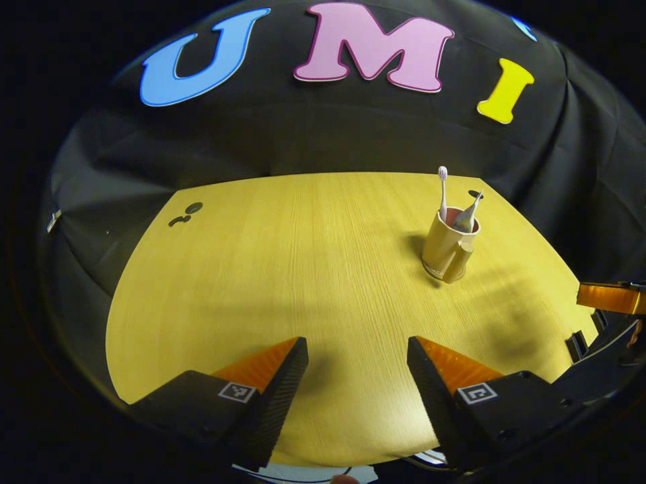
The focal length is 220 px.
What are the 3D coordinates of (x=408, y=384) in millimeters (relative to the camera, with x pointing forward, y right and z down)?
(195, 96, 201)

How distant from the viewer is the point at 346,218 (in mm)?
436

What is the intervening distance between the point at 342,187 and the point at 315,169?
10.6cm

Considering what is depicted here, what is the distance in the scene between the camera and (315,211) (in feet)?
1.489

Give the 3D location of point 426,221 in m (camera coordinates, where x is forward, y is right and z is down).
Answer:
(0.424, 0.221, -0.052)

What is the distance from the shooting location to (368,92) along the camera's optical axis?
0.372 meters

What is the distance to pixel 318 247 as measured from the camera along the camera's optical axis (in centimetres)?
37.5

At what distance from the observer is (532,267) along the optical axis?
11.93 inches

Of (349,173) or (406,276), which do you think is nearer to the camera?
(406,276)

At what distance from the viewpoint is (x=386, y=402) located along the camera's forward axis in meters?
0.180

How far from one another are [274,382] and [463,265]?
0.288 m

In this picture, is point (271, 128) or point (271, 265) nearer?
point (271, 265)

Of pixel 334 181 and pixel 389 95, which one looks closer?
pixel 389 95

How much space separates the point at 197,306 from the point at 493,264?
541 mm

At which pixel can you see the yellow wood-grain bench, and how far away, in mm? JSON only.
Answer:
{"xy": [279, 269], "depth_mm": 342}

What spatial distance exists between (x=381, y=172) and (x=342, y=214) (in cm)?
25.9

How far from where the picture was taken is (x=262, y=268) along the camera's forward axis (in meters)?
0.343

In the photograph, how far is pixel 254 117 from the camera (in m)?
0.412
